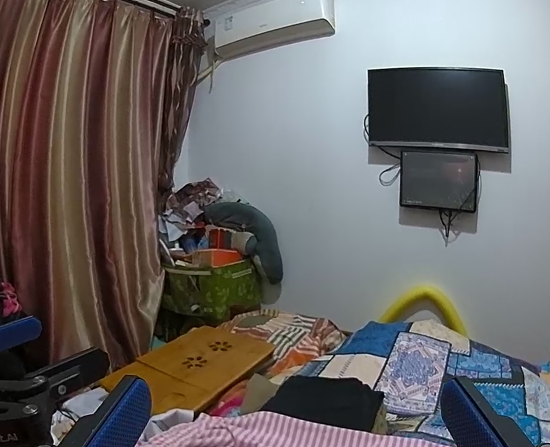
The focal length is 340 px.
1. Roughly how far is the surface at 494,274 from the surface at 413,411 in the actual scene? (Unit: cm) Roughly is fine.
116 cm
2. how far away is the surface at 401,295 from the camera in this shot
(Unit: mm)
1759 mm
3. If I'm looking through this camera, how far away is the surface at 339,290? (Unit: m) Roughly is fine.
1.95 m
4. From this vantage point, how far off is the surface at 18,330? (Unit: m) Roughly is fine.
0.20 m
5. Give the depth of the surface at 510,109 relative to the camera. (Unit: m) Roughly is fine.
1.39 m
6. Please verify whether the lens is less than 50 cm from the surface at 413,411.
No
